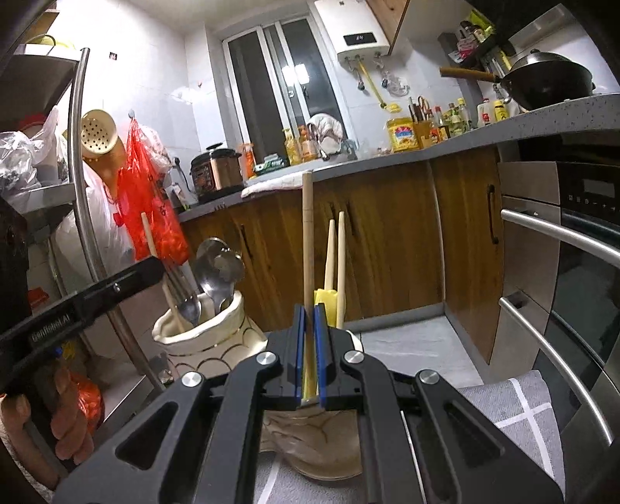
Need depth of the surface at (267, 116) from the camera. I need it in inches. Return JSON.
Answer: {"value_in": 60.1}
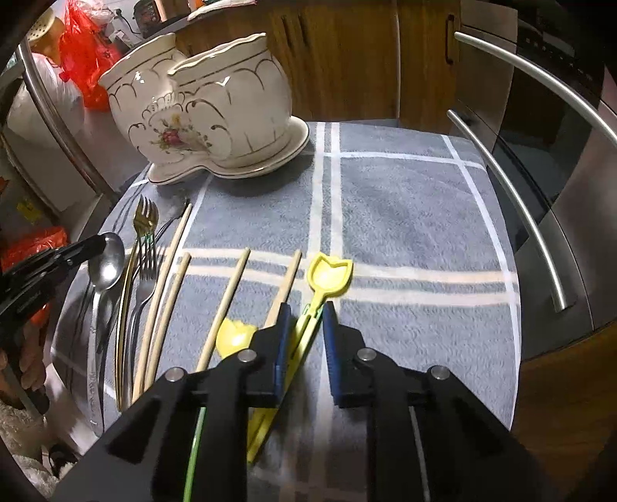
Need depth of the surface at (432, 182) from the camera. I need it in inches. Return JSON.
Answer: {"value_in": 6.6}
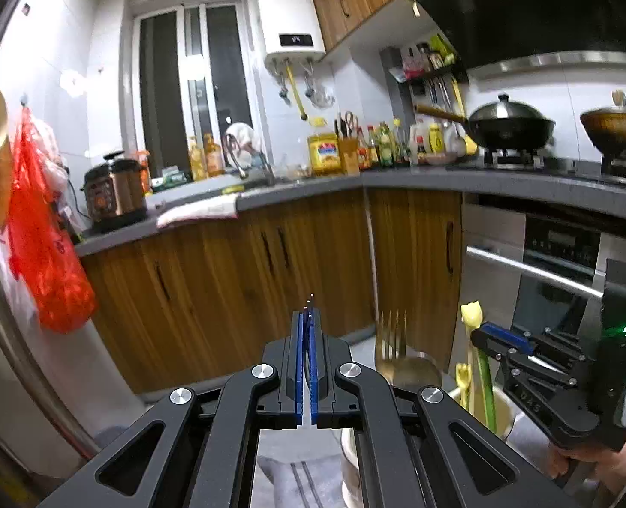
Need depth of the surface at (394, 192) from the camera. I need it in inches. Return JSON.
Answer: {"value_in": 34.4}
